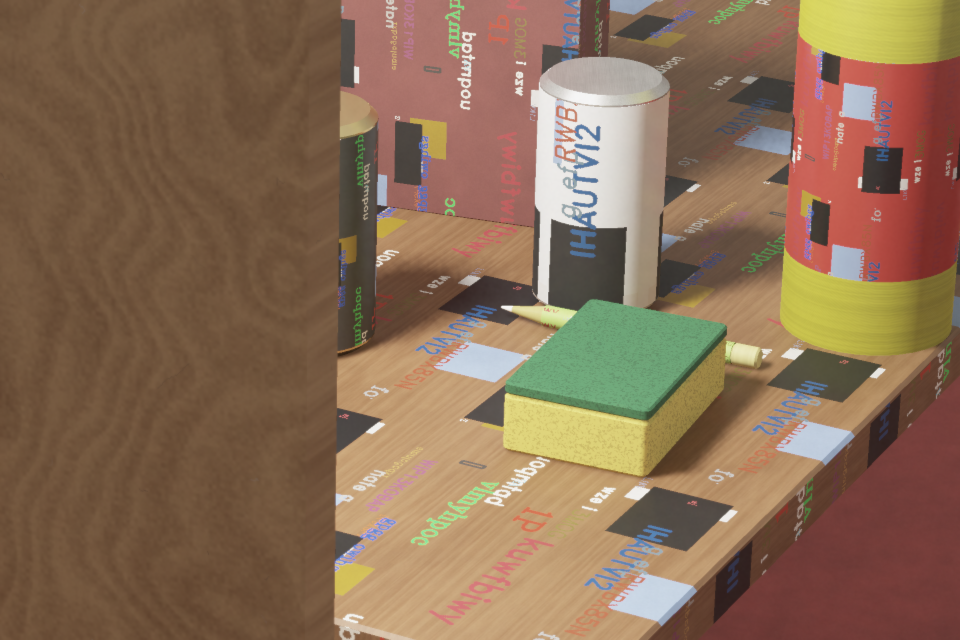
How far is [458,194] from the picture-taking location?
1931 mm

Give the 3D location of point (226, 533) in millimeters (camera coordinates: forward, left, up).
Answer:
(1188, 85, -72)

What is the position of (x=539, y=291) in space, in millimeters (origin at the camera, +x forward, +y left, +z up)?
(1821, -31, 15)

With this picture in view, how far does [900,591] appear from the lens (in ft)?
9.532

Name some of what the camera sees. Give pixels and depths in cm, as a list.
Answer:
- can [600, 183]: 177.8 cm

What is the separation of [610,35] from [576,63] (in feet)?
1.389

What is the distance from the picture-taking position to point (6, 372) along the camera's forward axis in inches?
47.60

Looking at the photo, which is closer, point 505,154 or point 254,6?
point 254,6

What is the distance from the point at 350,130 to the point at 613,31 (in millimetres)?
546

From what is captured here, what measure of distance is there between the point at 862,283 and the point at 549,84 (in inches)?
7.31

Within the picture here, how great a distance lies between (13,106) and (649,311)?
0.616 meters

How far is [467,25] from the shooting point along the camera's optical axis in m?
1.891

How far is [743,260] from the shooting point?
1.890 meters

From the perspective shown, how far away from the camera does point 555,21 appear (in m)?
1.875

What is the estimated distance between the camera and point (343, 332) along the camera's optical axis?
1.752 meters

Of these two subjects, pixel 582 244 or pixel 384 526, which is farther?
pixel 582 244

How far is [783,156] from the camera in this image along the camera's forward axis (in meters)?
2.036

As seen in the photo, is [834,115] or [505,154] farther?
[505,154]
